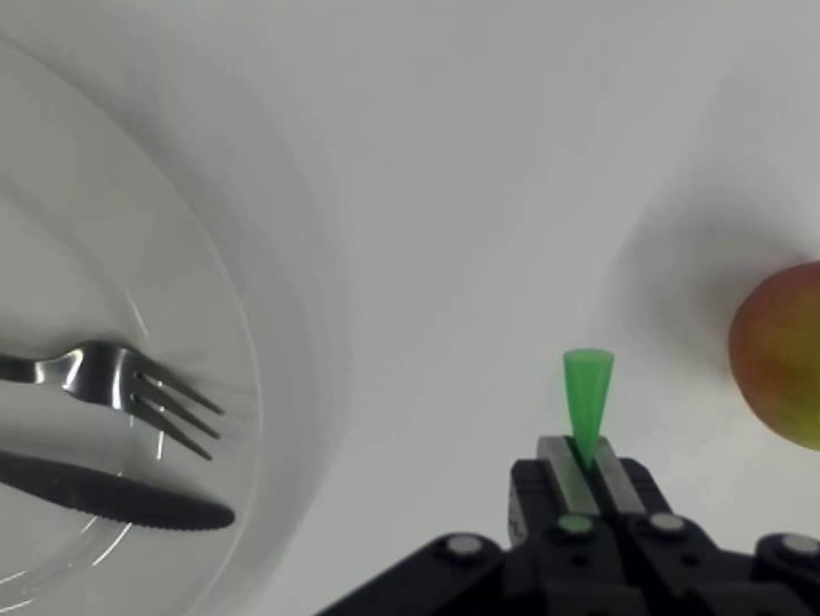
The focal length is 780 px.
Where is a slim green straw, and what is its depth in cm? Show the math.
Position in the image: (587, 361)
Opposite edges: (588, 349), (588, 466)
Apparent size = 466 − 349 = 117 px
Real size ≈ 2.3 cm
Distance from the camera = focal length × real size ÷ apparent size = 780 × 2.3 ÷ 117 = 15.3 cm
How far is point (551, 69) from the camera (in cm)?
26.2
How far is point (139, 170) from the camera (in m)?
0.232
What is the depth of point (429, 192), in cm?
27.2
